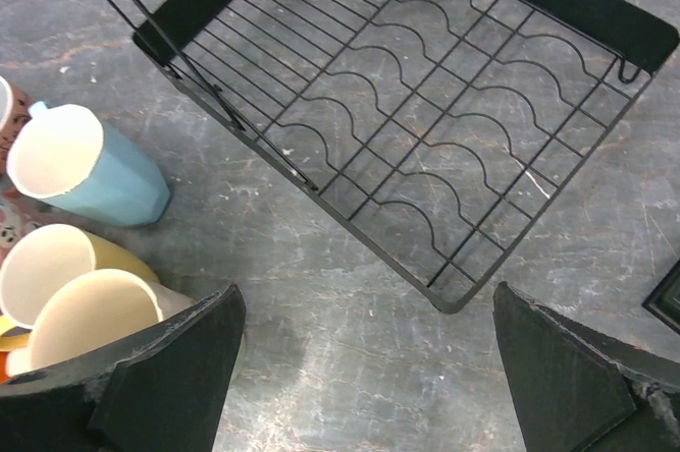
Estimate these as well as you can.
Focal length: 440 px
Input: If the camera pans right, does the blue cup located at (77, 167) leave the frame earlier or later than whatever is at the centre right now?
Output: earlier
Input: In an upside-down mirrored copy of this picture, flipped only top to bottom, which half holds the beige cup located at (108, 304): right or left?
Output: left
Input: Is the beige cup located at (108, 304) closer to the right or left edge of the photo?
Output: left
